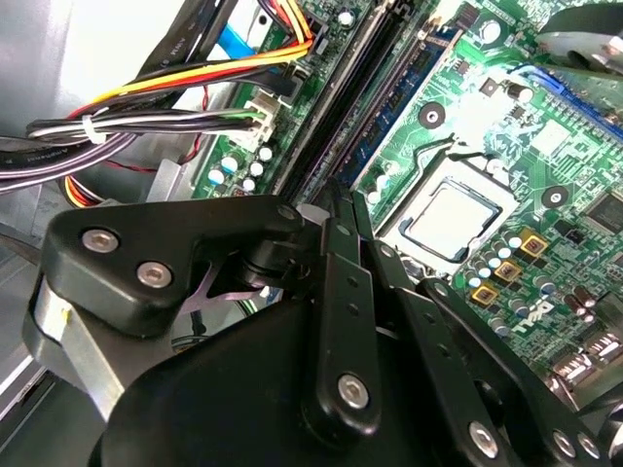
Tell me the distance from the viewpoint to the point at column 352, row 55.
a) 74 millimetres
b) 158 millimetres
b)

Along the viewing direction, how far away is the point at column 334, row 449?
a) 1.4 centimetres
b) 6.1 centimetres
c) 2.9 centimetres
b)

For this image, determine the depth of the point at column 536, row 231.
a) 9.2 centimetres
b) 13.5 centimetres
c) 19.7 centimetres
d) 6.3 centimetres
c)

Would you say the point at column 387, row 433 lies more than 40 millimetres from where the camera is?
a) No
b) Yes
b)

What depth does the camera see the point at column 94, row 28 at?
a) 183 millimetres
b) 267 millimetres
a)

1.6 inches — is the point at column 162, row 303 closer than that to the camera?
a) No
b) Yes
a)

